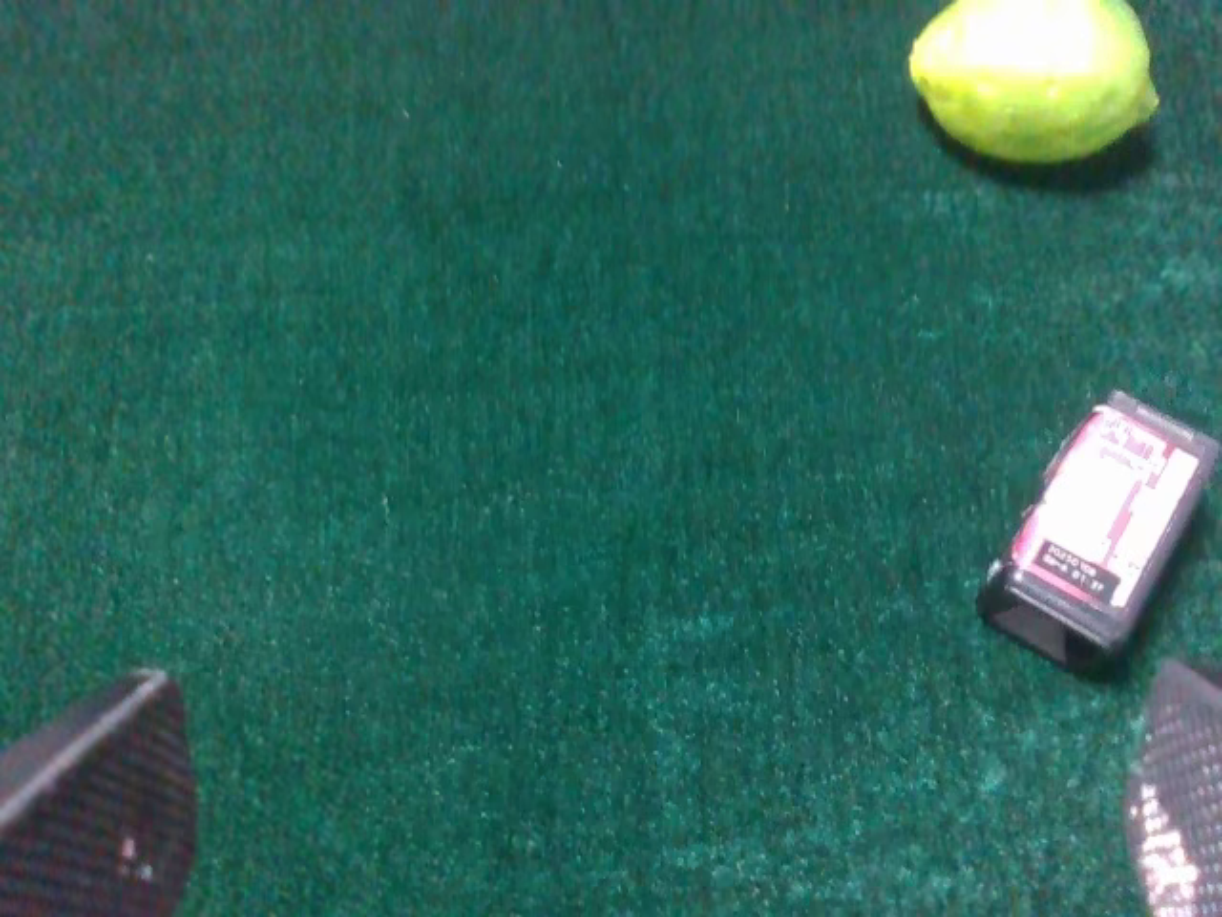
**Question:** depth of the small silver box at column 1100, row 530
(Unit: mm) No need to be exact. Digits only.
**Answer:** 361

**Question:** Can you estimate how long the small silver box at column 1100, row 530 is? (Unit: mm) No need to be exact. Digits only.
**Answer:** 85

